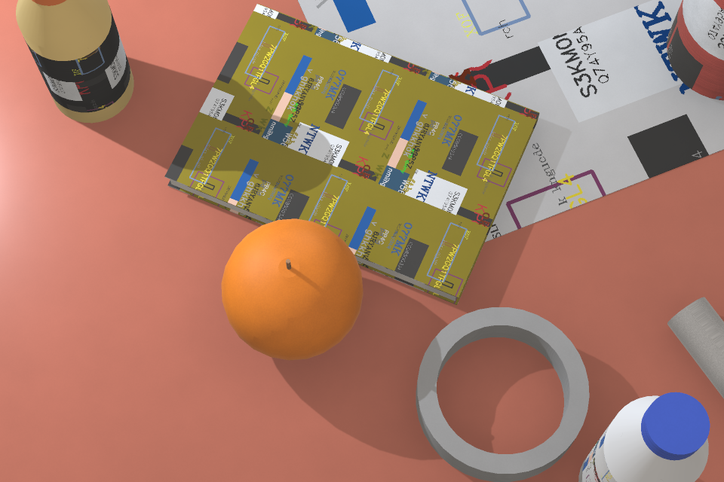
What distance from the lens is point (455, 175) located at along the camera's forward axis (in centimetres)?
83.7

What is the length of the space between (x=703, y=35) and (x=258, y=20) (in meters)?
0.277

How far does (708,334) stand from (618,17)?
0.227m

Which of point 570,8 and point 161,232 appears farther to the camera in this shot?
point 570,8

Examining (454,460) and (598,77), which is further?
(598,77)

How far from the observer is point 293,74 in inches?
33.95

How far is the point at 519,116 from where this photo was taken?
33.52 inches

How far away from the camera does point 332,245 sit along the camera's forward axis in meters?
0.768

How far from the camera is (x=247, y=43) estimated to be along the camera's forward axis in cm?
87.1

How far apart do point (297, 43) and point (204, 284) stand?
0.167 meters

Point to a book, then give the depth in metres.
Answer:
[355,150], 0.844 metres

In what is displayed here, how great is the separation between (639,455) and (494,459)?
11.9 cm

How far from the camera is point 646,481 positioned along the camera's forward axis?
2.207 ft

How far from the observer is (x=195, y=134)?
848 millimetres

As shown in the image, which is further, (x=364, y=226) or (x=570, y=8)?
(x=570, y=8)

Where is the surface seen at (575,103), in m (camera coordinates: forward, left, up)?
(0.871, -0.136, 0.088)

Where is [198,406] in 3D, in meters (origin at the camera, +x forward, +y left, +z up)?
(0.802, 0.096, -0.097)

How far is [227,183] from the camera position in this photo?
83.6 centimetres
